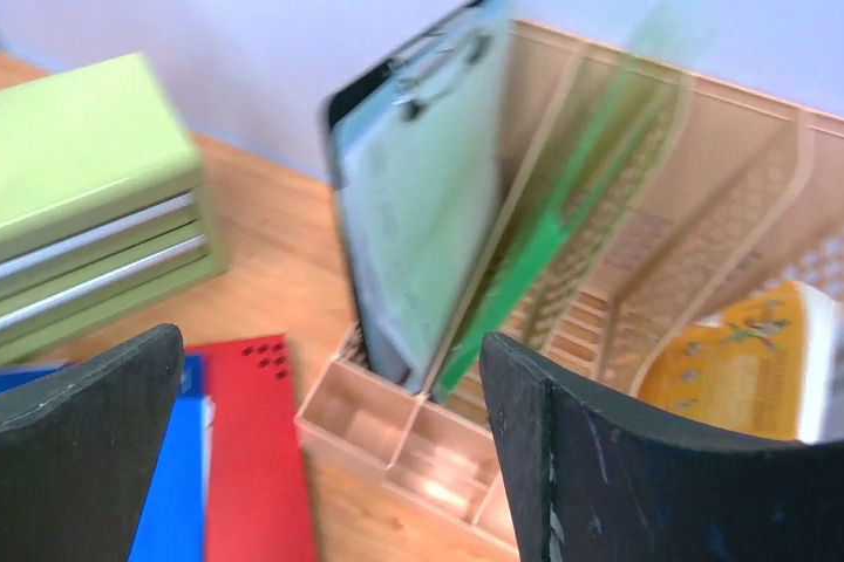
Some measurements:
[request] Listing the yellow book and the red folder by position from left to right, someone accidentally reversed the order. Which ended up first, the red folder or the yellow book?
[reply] The yellow book.
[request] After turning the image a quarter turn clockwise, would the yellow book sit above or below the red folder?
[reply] Below.
